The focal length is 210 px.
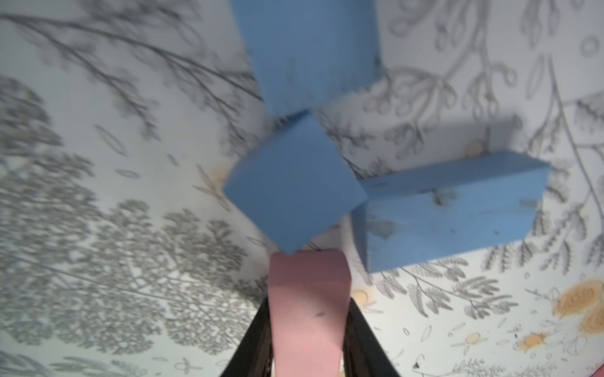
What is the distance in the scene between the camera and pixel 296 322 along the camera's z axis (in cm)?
7.9

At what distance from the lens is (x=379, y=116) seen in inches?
2.64

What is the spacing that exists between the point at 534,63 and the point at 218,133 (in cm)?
10.0

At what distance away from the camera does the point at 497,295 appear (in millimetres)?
114

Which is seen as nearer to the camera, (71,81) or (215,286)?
(71,81)

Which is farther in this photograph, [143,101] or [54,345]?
[54,345]

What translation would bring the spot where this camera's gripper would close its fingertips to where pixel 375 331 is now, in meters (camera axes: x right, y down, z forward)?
(0.038, 0.022, 0.018)

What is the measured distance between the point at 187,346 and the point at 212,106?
106 millimetres

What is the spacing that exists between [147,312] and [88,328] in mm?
25

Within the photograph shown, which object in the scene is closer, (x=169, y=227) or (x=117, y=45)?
(x=117, y=45)

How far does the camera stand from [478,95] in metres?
0.068

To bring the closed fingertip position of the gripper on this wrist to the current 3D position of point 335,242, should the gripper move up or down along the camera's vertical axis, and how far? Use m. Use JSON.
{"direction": "up", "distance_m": 0.030}

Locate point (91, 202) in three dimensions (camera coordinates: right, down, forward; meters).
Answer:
(-0.068, 0.004, 0.068)

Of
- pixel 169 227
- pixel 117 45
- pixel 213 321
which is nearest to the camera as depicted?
pixel 117 45

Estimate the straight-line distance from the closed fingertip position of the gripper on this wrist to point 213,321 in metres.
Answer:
0.042

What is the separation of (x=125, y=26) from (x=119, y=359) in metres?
0.129

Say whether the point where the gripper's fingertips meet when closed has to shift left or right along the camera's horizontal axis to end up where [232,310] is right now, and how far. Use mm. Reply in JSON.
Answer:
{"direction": "left", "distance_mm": 32}

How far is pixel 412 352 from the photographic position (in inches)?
4.98

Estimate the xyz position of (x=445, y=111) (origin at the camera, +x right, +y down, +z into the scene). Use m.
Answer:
(0.046, -0.023, 0.069)

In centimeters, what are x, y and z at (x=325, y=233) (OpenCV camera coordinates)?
(0.8, 1.7, 8.3)

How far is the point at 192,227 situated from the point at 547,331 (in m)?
0.219

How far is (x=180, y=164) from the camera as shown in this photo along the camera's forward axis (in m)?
0.066

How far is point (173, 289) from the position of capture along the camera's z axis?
0.086 m

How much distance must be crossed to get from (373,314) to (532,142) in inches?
3.73

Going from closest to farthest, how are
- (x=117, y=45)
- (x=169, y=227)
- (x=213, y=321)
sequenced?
(x=117, y=45) < (x=169, y=227) < (x=213, y=321)

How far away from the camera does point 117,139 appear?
0.061 metres

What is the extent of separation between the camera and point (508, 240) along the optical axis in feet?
0.249
